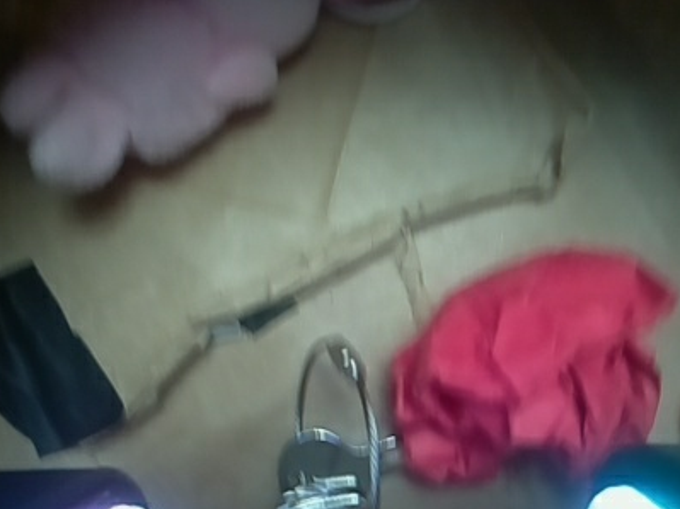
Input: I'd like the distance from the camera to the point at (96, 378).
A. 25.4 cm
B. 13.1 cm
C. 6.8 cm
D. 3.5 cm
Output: B.
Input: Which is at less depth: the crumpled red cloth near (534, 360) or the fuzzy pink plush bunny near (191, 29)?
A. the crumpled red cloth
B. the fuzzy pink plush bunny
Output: A.
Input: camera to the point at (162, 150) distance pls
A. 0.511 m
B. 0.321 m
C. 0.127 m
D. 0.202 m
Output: C.
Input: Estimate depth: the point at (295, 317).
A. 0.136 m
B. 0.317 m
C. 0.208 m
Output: A.
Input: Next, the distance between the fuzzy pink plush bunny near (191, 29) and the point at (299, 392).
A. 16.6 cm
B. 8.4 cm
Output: B.
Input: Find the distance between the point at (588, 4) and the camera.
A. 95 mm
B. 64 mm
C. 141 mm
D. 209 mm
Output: C.
